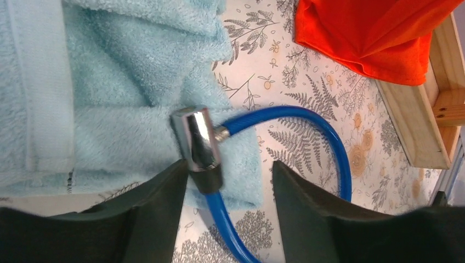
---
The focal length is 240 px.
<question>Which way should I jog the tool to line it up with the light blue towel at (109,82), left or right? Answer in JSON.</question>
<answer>{"value": "left"}</answer>
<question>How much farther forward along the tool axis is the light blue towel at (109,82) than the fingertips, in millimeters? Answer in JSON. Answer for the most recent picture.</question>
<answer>{"value_mm": 35}</answer>
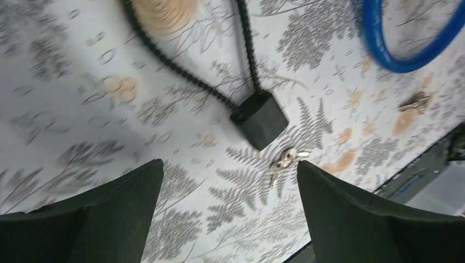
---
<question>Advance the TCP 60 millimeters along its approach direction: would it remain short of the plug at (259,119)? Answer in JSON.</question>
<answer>{"value": false}</answer>
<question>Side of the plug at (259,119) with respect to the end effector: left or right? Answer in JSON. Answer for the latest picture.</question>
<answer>{"value": "right"}</answer>
